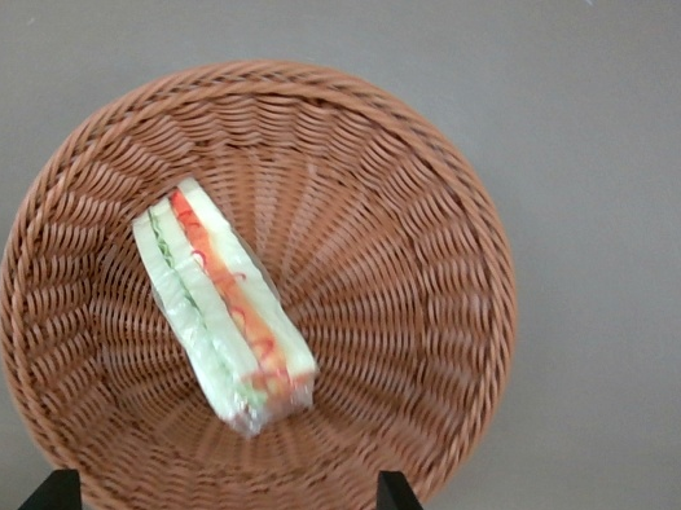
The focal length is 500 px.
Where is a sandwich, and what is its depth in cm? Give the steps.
Location: (222, 311)
Endpoints: (174, 333), (269, 280)
Span in the image = sqrt((269 - 174)**2 + (333 - 280)**2) = 109 px
True span ~ 5.2 cm
Distance from the camera = focal length * true span / span in the image = 500 * 5.2 / 109 = 23.9 cm
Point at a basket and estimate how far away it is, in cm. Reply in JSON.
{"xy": [411, 259], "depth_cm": 31.8}
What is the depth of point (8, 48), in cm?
29.9
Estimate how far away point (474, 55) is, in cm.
29.9
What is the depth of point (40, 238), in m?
0.275
